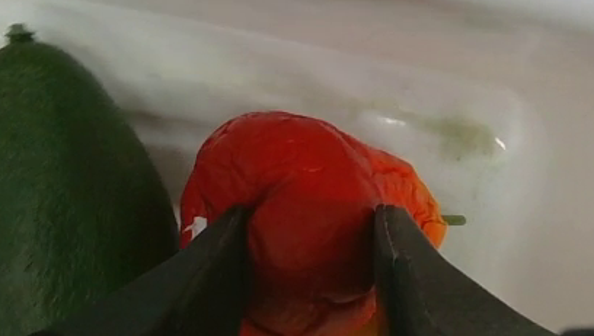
Prompt: What depth does the camera see the point at x=527, y=70 at, in millimetres? Just the number.
Response: 196

Prompt: is the camera less than 60 mm away from the red toy food at x=303, y=169
(yes/no)
Response: no

Prompt: Distance from the red toy food at x=303, y=169 to the point at x=259, y=186, in millimetres? Just the number.
Response: 10

Prompt: Along the viewing direction, how far away is the point at x=337, y=224, in millimetres? Just the number.
Response: 134

